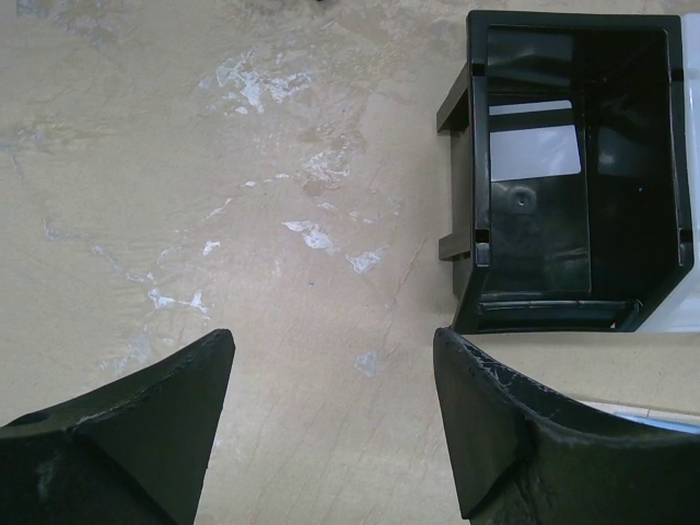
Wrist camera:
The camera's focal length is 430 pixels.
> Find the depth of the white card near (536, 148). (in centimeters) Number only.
30.0
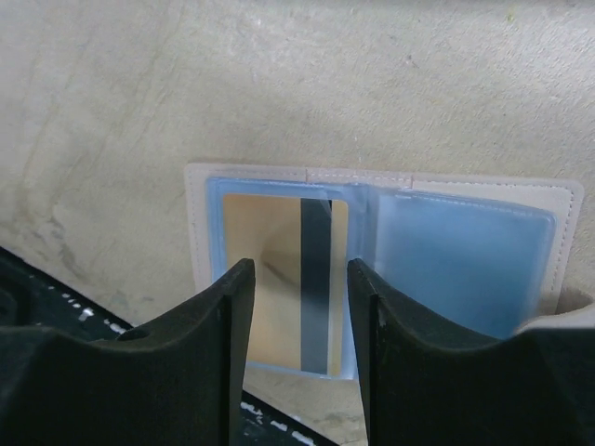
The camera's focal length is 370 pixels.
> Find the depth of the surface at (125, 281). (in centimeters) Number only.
20.3
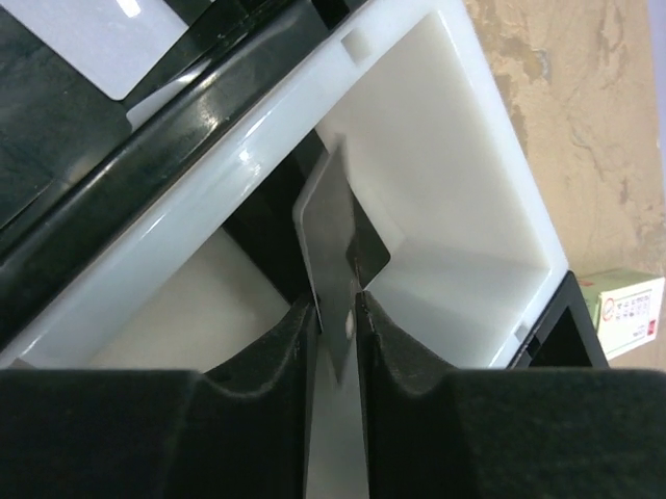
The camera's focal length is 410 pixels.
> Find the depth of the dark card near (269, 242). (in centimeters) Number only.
16.4
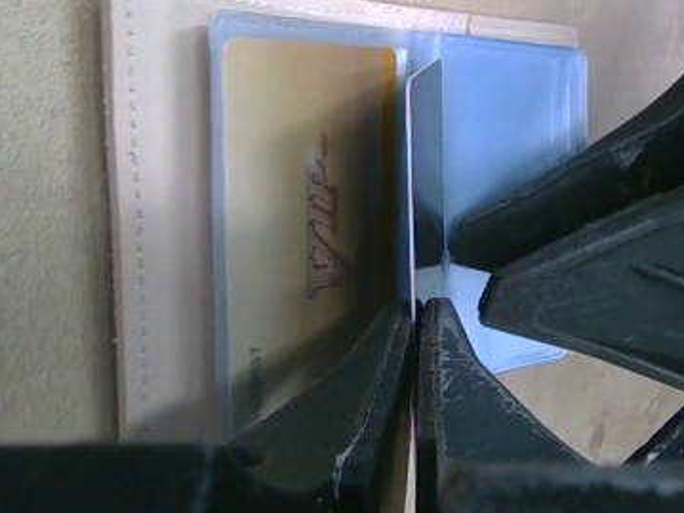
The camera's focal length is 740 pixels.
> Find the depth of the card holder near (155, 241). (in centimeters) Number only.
13.9
